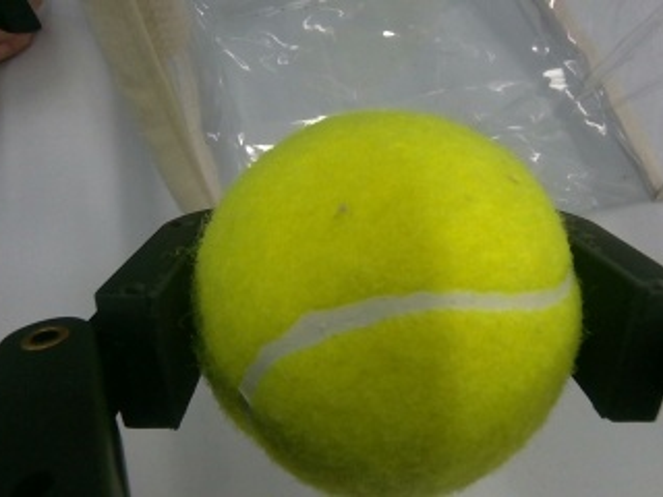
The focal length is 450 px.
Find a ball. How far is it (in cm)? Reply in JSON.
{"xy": [386, 295], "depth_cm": 5.7}
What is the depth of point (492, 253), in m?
0.061
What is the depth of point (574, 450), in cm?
21.1
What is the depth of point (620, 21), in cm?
29.5
